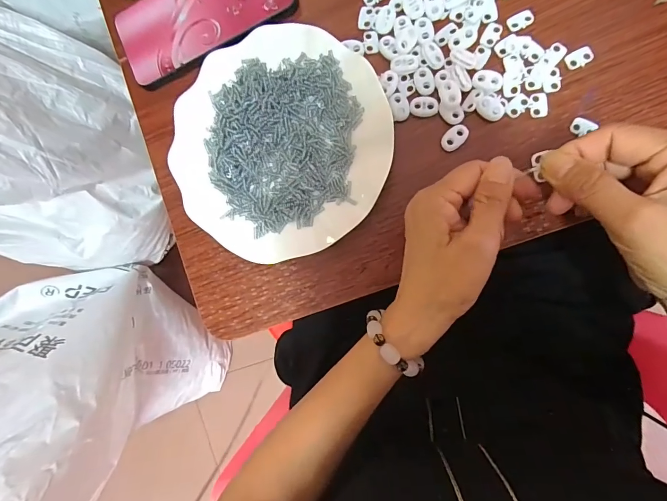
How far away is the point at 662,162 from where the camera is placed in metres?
0.20

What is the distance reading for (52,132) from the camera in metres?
0.50

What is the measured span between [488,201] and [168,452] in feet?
4.34

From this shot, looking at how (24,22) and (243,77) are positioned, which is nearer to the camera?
(243,77)

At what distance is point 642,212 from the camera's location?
0.19 meters

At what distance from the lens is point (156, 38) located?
334 millimetres

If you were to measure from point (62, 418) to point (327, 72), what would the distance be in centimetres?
50.8

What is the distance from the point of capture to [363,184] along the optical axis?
0.29m

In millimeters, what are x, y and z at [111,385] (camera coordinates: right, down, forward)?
(-331, 201, 543)

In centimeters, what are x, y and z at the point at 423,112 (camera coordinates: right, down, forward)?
(7.4, -11.3, 29.9)

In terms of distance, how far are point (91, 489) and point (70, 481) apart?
7.0 centimetres

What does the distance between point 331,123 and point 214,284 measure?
17.7 cm

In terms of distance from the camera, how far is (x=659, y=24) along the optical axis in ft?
0.89

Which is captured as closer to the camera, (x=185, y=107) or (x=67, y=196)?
(x=185, y=107)

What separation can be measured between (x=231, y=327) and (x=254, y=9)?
280mm

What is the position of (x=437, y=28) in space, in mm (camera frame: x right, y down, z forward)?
(86, -184, 301)

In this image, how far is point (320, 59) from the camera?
297mm

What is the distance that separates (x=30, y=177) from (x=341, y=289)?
0.46 meters

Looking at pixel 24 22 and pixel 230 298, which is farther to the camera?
pixel 24 22

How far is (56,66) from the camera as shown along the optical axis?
1.748 ft

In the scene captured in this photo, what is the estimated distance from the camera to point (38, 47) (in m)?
0.52
